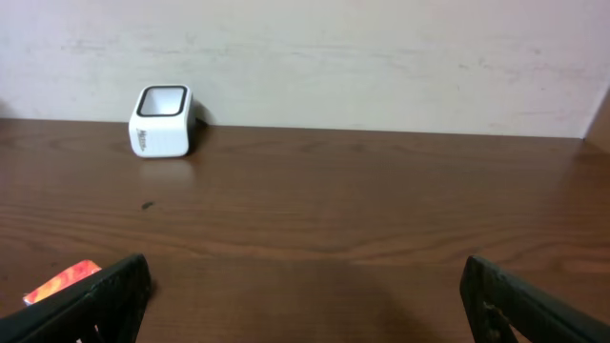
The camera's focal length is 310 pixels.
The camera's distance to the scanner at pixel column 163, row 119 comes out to four hundred seventy-seven millimetres.
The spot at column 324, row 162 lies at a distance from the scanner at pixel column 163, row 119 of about two hundred sixty millimetres.
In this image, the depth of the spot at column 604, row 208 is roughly four hundred eleven millimetres.
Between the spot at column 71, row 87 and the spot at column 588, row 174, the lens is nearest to the spot at column 588, row 174.
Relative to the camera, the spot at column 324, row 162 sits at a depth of four hundred ninety-seven millimetres.
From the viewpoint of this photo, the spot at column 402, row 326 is two hundred sixty millimetres away.
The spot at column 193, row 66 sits five hundred sixty-three millimetres from the camera.
